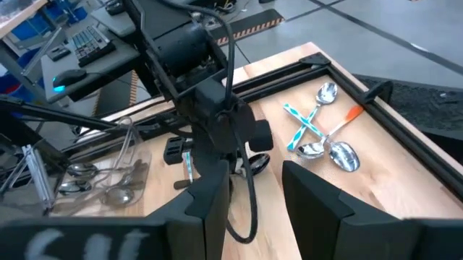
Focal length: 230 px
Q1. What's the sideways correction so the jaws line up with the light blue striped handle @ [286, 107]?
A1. 104 millimetres right

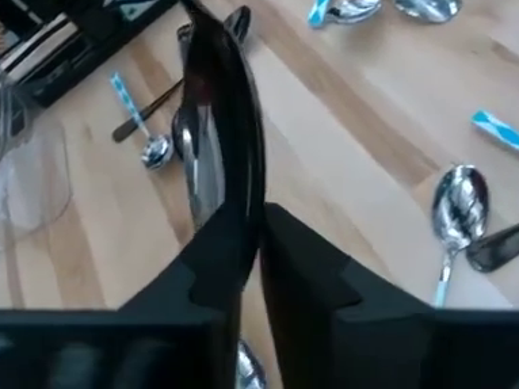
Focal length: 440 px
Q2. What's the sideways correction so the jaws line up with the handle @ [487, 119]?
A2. 185 millimetres right

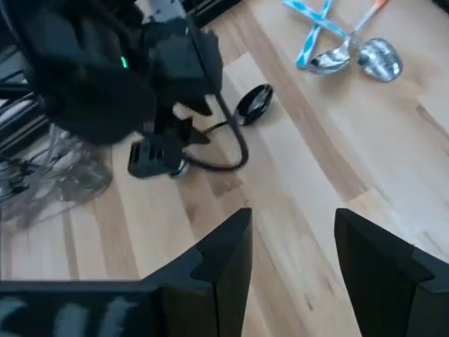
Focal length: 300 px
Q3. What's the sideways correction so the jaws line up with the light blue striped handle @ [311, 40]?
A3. 48 millimetres right

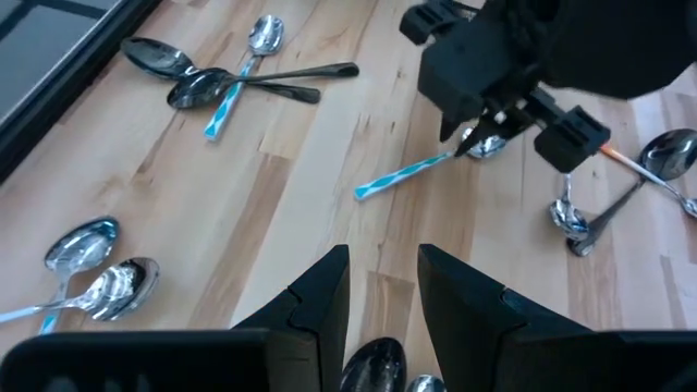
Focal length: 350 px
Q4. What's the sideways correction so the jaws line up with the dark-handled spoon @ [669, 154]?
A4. 313 millimetres right

